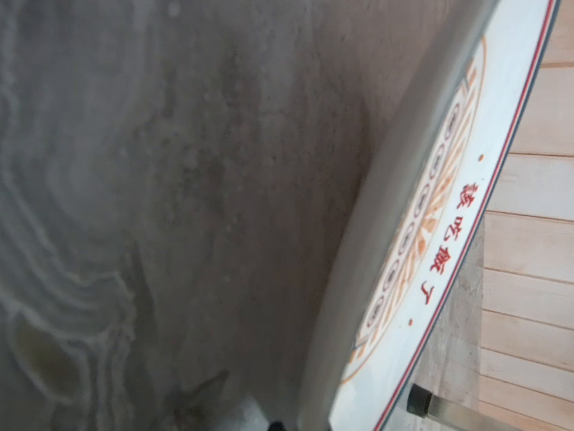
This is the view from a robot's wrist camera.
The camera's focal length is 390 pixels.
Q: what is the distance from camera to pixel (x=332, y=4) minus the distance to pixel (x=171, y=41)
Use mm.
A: Relative to the camera, pixel (x=332, y=4) is deeper than pixel (x=171, y=41) by 36 millimetres.
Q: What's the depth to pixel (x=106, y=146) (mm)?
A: From the lens, pixel (x=106, y=146) is about 62 millimetres away.
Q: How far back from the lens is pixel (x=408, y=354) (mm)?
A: The image puts pixel (x=408, y=354) at a depth of 182 millimetres.
